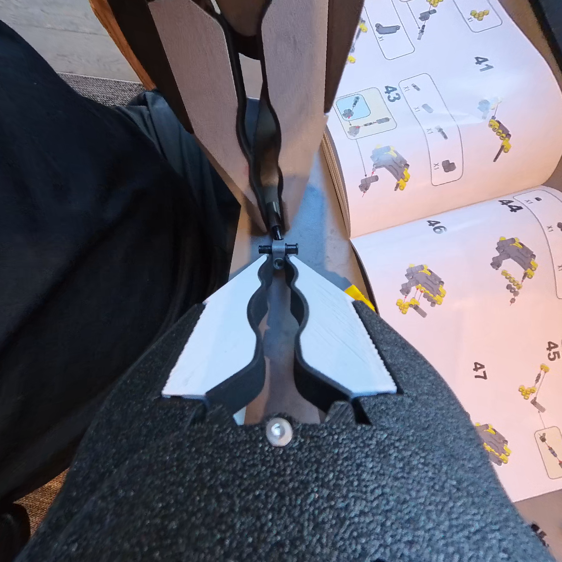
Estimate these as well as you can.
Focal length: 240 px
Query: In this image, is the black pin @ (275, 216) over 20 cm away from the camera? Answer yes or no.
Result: No.
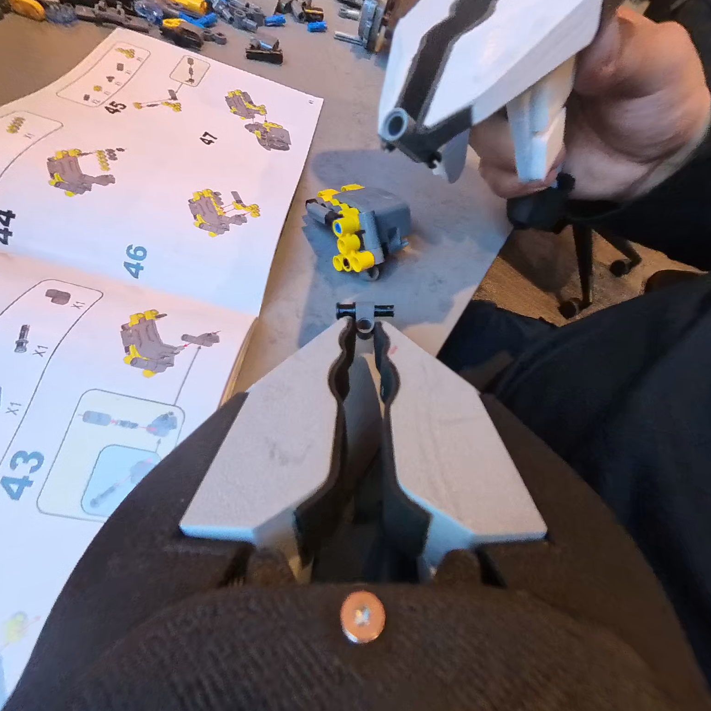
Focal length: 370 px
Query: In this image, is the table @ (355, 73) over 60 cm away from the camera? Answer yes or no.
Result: No.
